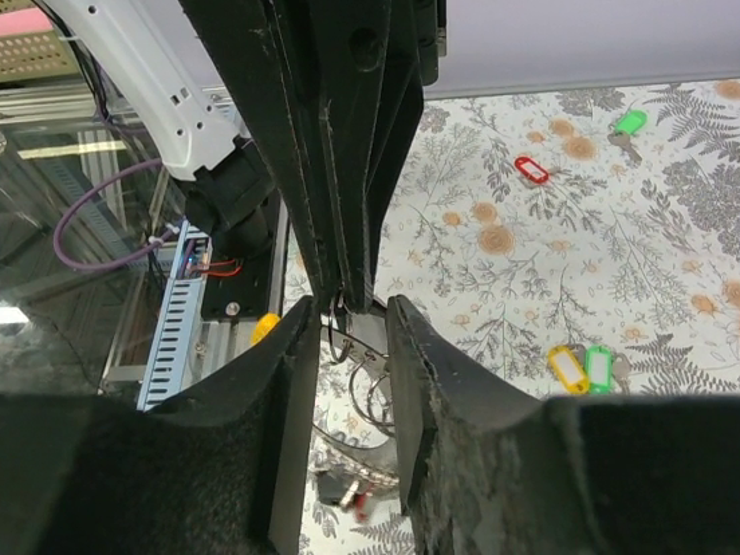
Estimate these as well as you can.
Do we move right or left to line up with the green-tagged key seen at [598, 357]?
Options: right | left
right
Advance the TCP 2 in along its approach direction: would it remain short of the yellow tag seen at [569, 370]?
Options: Yes | No
Yes
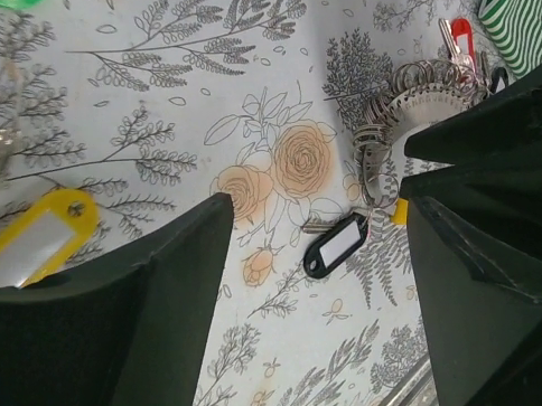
Do we move right or left to line up with the yellow tag seen at [38, 242]?
Options: left | right
left
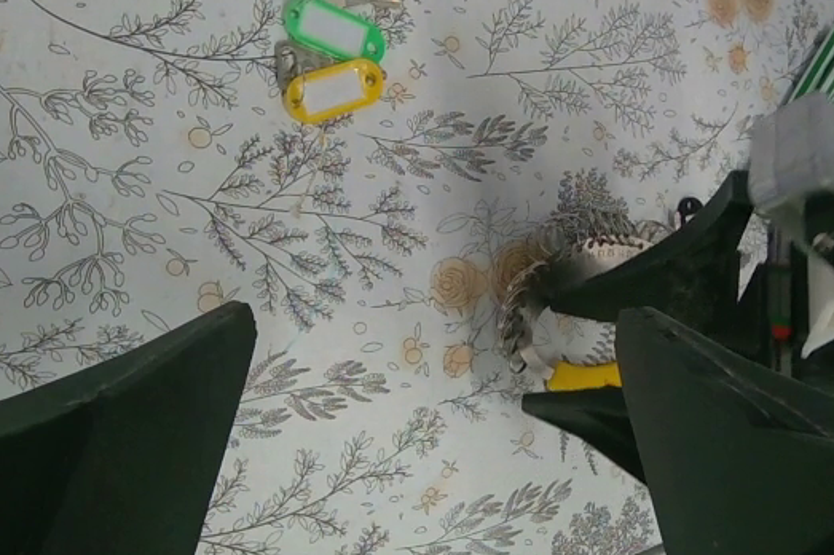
Do we move right or left to line up with the green tag seen at [318, 24]?
Options: right | left
left
